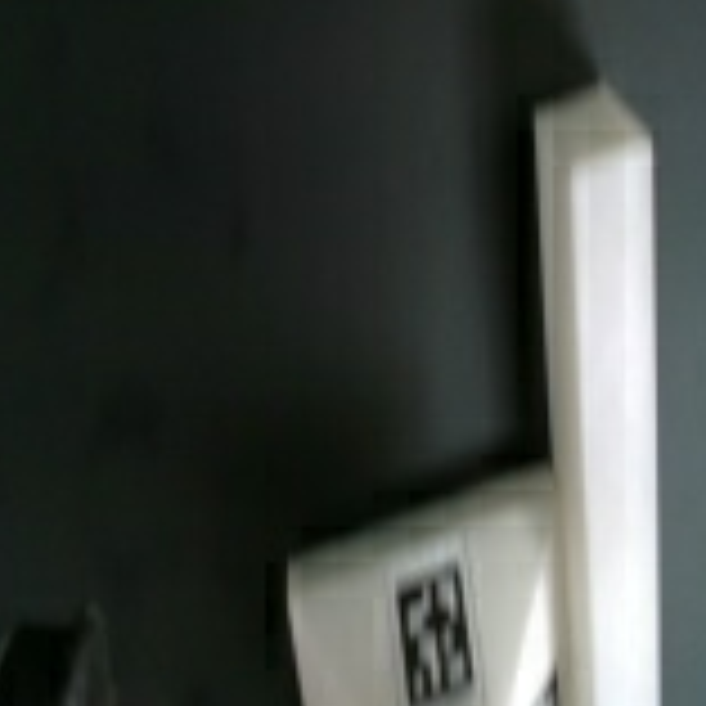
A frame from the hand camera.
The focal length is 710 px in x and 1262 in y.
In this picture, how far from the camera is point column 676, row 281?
~21.4 cm
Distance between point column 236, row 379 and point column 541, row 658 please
~10.5 cm
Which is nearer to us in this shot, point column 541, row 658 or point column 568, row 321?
point column 568, row 321
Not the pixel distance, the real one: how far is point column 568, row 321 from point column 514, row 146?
~3.4 cm
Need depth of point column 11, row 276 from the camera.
~19.8 cm
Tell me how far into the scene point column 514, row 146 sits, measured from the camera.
~20.0 cm
